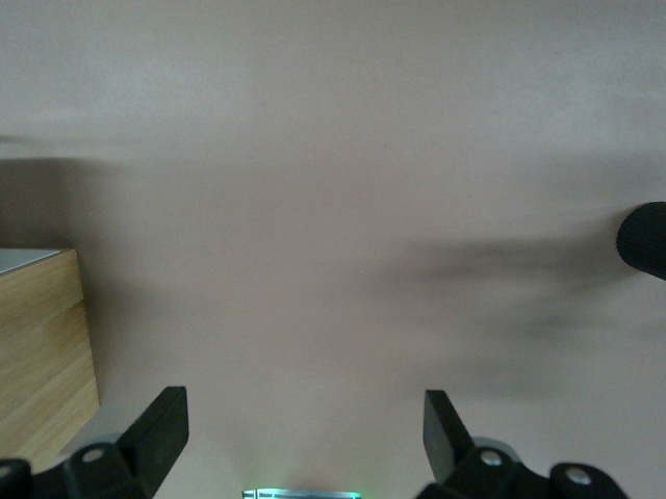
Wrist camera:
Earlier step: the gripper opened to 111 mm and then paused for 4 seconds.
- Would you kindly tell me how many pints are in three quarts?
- Six pints.
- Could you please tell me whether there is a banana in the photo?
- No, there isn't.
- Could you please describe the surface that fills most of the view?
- A plain, pale greyish surface.
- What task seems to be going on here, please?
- Unclear; the gripper is open and holding nothing visible.
- Can you tell how far the spot at <42, 343> is from the camera? No need to be exact. Tell me briefly.
- Roughly 50 centimetres.
- Depth reading at the spot at <144, 290>? No need to be exact. Answer in a sentence.
- I'd say 57 centimetres.
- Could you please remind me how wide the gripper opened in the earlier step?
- The gripper opened to 111 mm.
